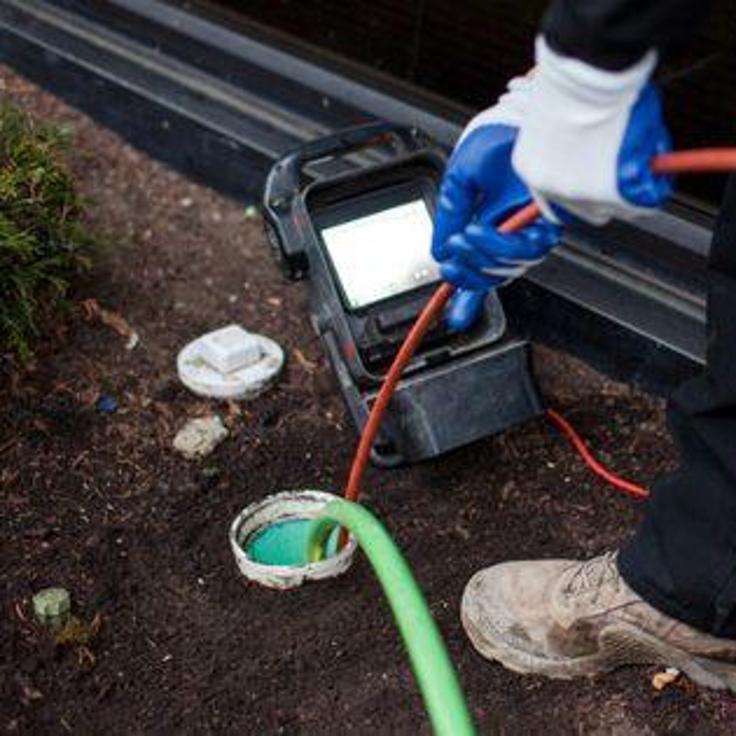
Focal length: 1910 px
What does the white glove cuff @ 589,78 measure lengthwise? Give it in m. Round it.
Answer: 0.07 meters
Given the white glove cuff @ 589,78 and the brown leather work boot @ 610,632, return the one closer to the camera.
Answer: The white glove cuff
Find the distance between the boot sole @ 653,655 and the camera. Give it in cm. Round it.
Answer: 158 centimeters
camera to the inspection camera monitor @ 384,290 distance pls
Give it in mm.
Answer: 1772 millimeters
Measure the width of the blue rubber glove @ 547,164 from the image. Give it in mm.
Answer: 113 millimeters
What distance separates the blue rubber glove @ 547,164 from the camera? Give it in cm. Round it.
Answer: 135 centimeters
